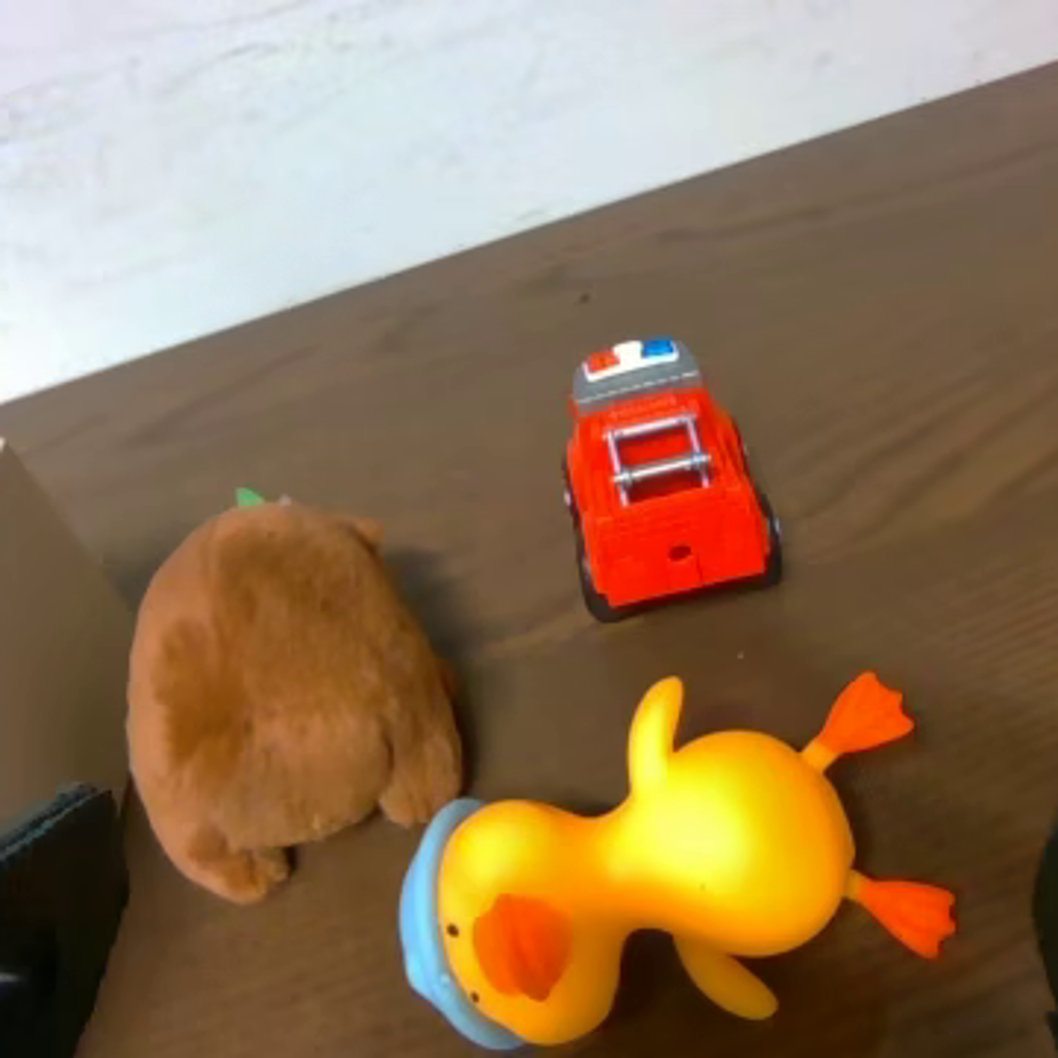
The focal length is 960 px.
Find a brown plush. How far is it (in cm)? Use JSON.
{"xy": [289, 686], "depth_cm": 24.3}
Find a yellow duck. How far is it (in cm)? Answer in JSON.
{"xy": [712, 862], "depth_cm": 20.2}
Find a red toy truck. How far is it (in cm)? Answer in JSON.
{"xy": [674, 524], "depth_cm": 27.9}
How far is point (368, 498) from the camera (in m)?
0.41
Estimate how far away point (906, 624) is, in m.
0.29
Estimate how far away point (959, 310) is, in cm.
40.8
